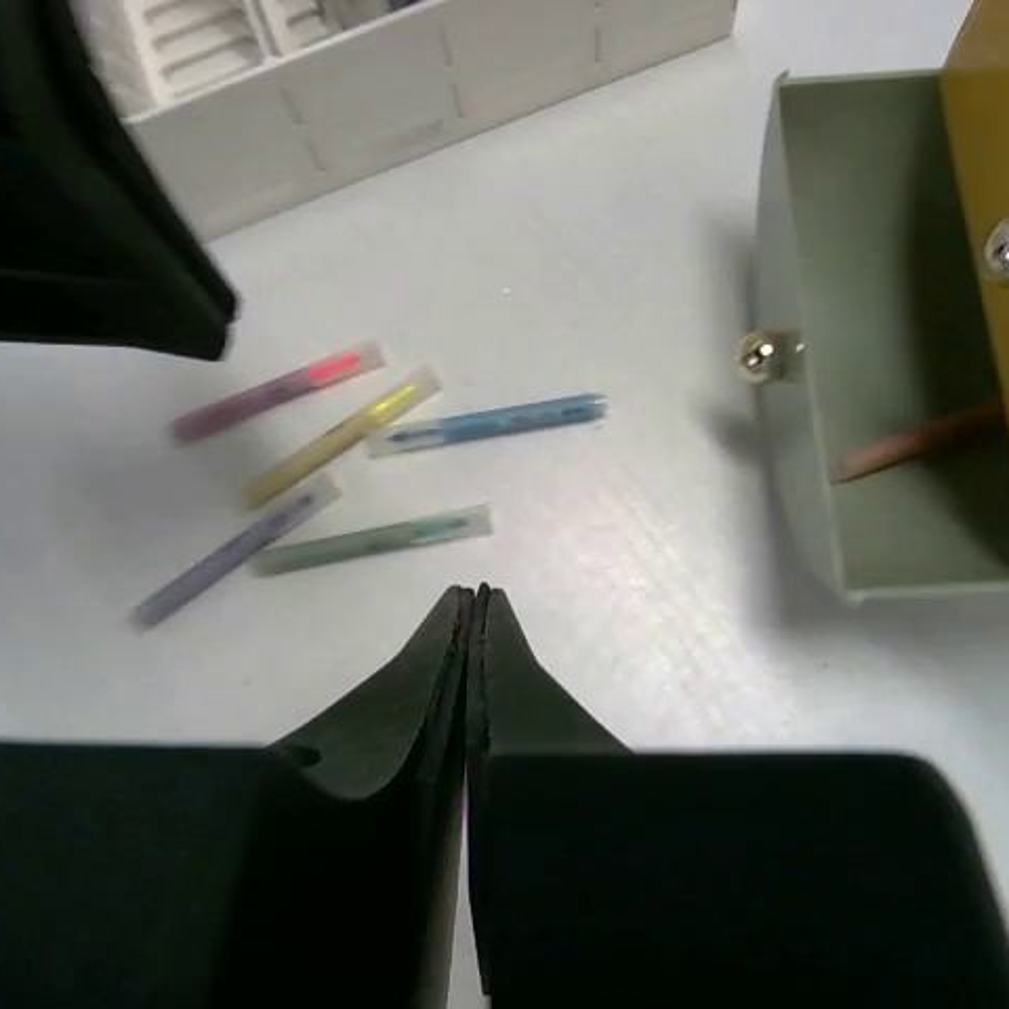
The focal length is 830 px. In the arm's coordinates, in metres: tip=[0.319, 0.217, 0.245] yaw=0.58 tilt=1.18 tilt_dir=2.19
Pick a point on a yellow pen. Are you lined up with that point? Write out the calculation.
Yellow pen: pixel (419, 387)
Where the gripper would land if it went straight down: (540, 702)
Gap right in the image ≈ -0.061 m
Gap up in the image ≈ 0.153 m
Image right, in the arm's axes = (cos(yaw), sin(yaw)) = (cos(0.58), sin(0.58)) = (0.836, 0.548)
Image up, in the arm's axes = (-sin(yaw), cos(yaw)) = (-0.548, 0.836)
Move = gap right × image right + gap up × image up = -0.061 × (0.836, 0.548) + 0.153 × (-0.548, 0.836) = (-0.135, 0.094) m
New position = tip + move = (0.319, 0.217) + (-0.135, 0.094) = (0.184, 0.311) m
Distance to move = √((-0.135)² + 0.094²) = 0.165 m
Lined up (within 0.02 m)? 0.165 ≥ 0.02, so no
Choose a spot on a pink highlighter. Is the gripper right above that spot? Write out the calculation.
Pink highlighter: pixel (289, 387)
Where the gripper would land if it went straight down: (540, 702)
Gap right in the image ≈ -0.129 m
Gap up in the image ≈ 0.156 m
Image right, in the arm's axes = (cos(yaw), sin(yaw)) = (cos(0.58), sin(0.58)) = (0.836, 0.548)
Image up, in the arm's axes = (-sin(yaw), cos(yaw)) = (-0.548, 0.836)
Move = gap right × image right + gap up × image up = -0.129 × (0.836, 0.548) + 0.156 × (-0.548, 0.836) = (-0.193, 0.060) m
New position = tip + move = (0.319, 0.217) + (-0.193, 0.060) = (0.126, 0.277) m
Distance to move = √((-0.193)² + 0.060²) = 0.202 m
Lined up (within 0.02 m)? 0.202 ≥ 0.02, so no
